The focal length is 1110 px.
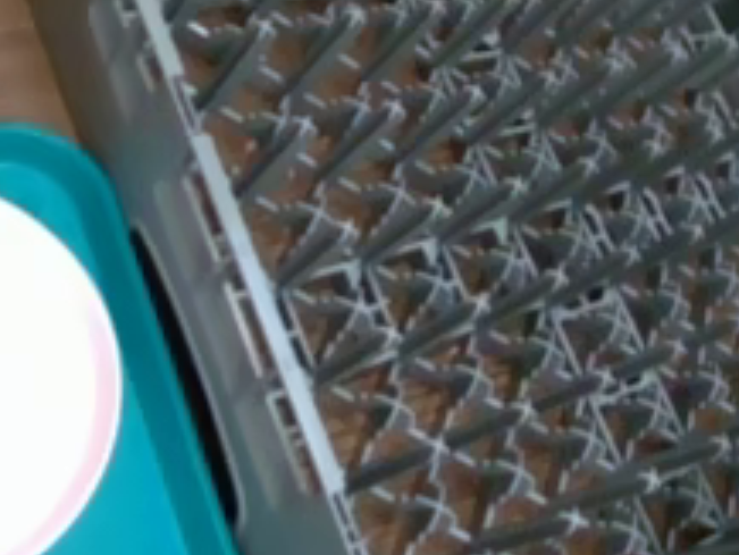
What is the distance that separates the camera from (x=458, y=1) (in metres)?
0.678

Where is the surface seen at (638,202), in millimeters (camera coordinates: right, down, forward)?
(169, -48, 695)

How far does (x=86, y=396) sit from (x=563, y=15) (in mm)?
407

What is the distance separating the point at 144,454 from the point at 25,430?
0.183ft

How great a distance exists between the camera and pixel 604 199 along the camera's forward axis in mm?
695

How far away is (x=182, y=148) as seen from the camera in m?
0.475

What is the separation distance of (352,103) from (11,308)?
0.215 meters

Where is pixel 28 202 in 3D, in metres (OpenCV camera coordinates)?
(-0.164, -0.037, 0.531)

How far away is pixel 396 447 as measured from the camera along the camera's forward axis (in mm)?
570

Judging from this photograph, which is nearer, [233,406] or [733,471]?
[233,406]

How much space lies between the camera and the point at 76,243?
536 millimetres

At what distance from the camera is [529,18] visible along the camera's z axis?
0.693 metres

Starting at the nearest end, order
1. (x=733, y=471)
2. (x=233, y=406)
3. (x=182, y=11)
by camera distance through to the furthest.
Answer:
1. (x=233, y=406)
2. (x=182, y=11)
3. (x=733, y=471)

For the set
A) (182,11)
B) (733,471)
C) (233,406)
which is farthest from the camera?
(733,471)

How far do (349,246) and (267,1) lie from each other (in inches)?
5.67

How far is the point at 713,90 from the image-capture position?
2.515ft

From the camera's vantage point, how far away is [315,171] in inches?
23.71

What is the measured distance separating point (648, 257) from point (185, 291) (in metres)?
0.316

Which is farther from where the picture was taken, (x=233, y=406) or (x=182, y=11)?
(x=182, y=11)

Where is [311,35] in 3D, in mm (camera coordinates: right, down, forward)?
(-33, -138, 624)

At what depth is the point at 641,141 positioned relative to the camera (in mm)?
712

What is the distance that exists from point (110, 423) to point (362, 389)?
13.5cm
